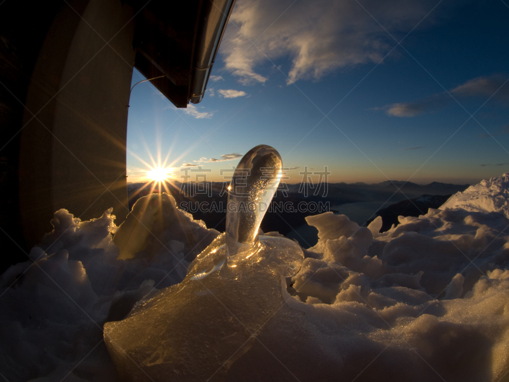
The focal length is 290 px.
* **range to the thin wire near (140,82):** 2.32 m.
